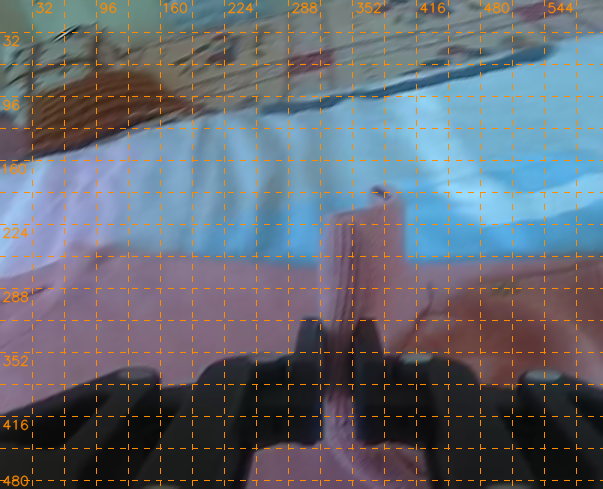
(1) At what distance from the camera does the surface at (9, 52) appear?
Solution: Roughly 167.4 cm.
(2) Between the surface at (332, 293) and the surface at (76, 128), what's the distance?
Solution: Roughly 124.9 cm.
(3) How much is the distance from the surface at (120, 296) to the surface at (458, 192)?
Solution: Roughly 19.4 cm.
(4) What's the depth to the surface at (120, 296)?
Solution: Roughly 31.4 cm.
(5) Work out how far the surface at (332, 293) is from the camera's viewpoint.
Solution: Roughly 15.8 cm.
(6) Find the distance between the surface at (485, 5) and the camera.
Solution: Roughly 141.9 cm.
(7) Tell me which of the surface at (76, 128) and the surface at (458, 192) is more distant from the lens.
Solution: The surface at (76, 128).
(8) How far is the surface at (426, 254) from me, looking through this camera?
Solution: Roughly 28.8 cm.
